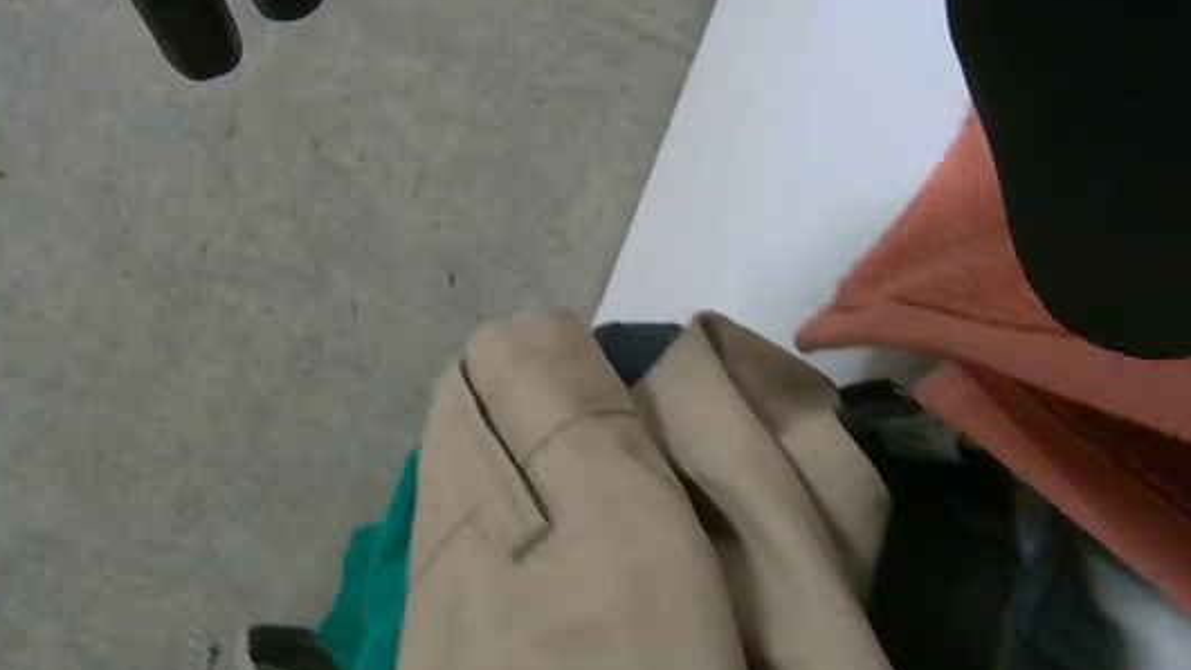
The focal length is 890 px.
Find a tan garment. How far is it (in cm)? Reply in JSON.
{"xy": [634, 623], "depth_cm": 15.8}
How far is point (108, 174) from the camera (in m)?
0.535
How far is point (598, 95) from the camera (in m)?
0.594
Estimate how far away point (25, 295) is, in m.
0.530
